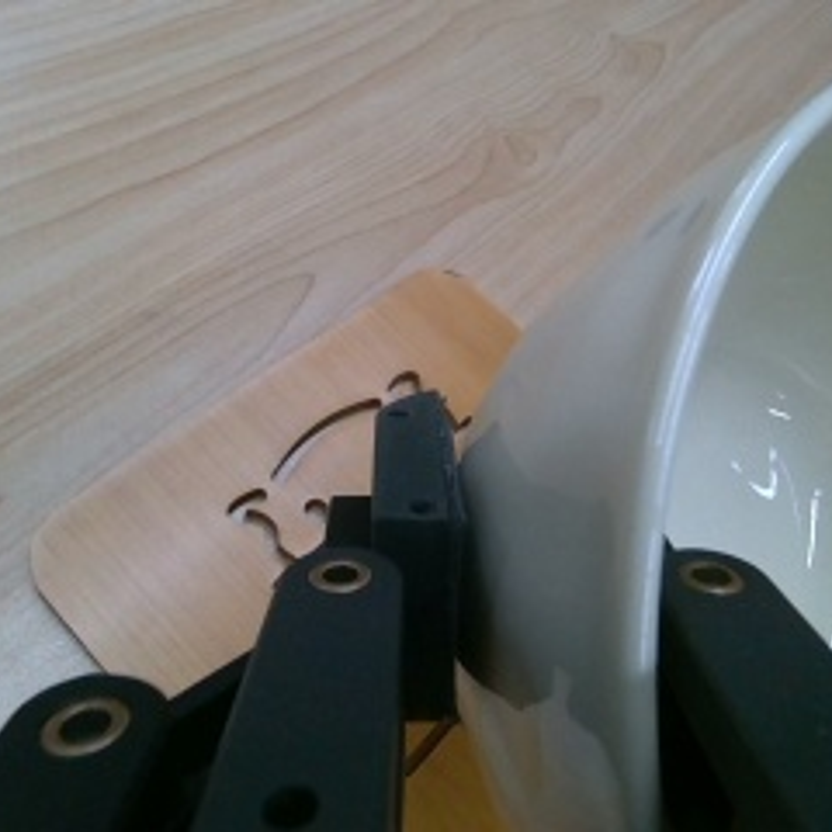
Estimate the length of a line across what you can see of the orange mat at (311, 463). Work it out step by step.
Actual size: about 13.7 cm
Edges: (74, 634), (509, 323)
Size in pixels = sqrt((509 - 74)^2 + (634 - 323)^2) = 535 px
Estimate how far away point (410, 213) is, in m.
0.236
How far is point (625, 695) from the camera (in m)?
0.068
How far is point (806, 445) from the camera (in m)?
0.175
